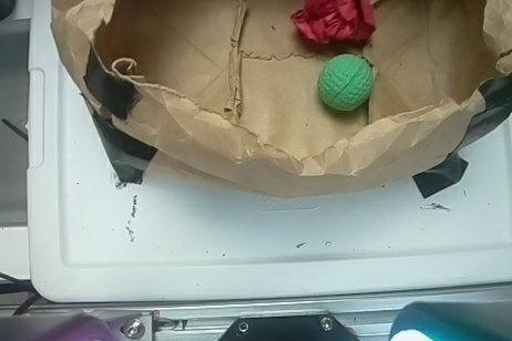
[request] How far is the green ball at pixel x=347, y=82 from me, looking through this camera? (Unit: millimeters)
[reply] 255 mm from the camera.
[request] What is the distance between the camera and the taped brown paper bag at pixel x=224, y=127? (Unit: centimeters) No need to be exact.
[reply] The taped brown paper bag at pixel x=224, y=127 sits about 16 cm away.
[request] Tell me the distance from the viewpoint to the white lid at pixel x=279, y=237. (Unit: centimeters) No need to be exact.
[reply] It's 28 cm away.
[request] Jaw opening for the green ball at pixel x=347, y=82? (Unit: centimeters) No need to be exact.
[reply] It measures about 4 cm.
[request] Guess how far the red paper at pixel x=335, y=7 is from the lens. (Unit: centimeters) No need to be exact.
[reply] About 25 cm from the camera.
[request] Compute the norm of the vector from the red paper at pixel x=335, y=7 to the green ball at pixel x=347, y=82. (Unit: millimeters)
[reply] ~55 mm
